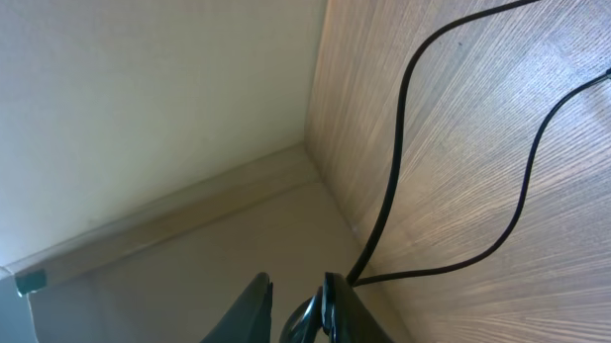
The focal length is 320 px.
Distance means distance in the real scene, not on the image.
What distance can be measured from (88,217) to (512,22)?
2.768 ft

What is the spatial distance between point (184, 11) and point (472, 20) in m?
0.34

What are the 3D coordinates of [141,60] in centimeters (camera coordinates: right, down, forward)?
(-23.0, -15.5, 44.1)

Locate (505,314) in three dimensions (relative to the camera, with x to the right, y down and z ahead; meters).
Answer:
(0.252, 0.181, 0.405)

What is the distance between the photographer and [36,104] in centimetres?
42.4

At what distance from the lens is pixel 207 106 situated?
0.58m

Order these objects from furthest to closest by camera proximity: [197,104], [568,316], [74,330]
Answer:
[74,330] → [197,104] → [568,316]

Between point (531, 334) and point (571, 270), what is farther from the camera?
point (531, 334)

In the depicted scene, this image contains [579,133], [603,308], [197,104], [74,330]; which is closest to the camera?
[579,133]

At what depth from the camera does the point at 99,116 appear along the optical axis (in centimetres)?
49.1

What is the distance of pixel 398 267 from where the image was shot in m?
0.64

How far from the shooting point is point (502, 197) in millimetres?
336

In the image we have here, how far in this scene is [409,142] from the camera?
1.466ft

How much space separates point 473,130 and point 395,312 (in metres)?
0.54

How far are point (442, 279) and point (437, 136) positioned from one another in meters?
0.25

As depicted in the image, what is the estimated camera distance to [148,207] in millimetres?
794

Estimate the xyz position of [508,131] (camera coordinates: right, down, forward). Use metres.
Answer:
(0.189, -0.037, 0.300)

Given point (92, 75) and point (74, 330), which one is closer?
point (92, 75)

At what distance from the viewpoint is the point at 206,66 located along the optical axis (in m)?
0.51

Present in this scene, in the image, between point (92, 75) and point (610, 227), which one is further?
point (92, 75)

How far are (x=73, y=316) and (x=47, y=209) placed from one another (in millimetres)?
275

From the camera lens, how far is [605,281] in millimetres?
273

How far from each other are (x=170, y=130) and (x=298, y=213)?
0.37m
